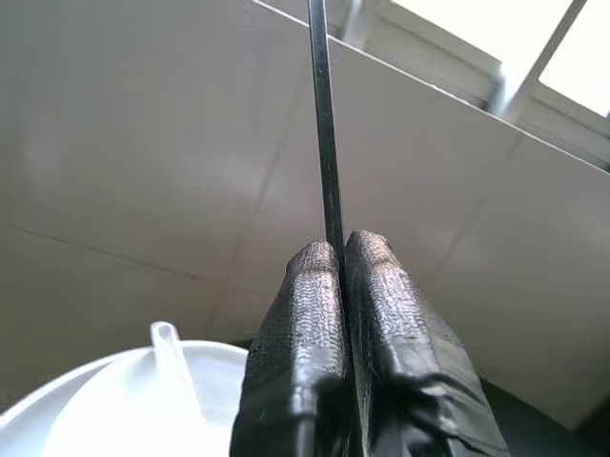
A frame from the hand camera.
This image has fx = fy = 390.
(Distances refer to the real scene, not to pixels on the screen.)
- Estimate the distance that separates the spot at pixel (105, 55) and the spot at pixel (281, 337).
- about 30.6 centimeters
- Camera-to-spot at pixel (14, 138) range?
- about 30.7 centimeters
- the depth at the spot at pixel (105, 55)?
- about 28.8 centimeters
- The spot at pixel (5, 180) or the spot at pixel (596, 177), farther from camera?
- the spot at pixel (596, 177)
